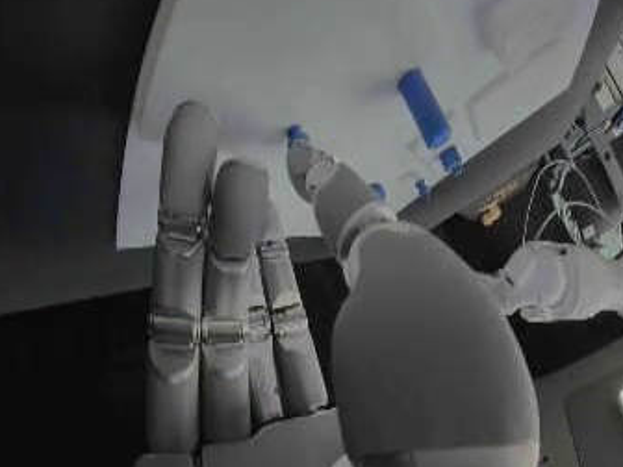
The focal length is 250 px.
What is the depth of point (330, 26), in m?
0.09
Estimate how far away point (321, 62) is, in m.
0.11
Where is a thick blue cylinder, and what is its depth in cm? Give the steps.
Position in the image: (418, 93)
Edges: (406, 72), (443, 145)
Span in the image = sqrt((443 - 406)**2 + (145 - 72)**2) = 82 px
Actual span ~ 4.0 cm
Distance from the camera = focal length * actual span / span in the image = 250 * 4.0 / 82 = 12.2 cm
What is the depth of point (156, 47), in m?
0.07
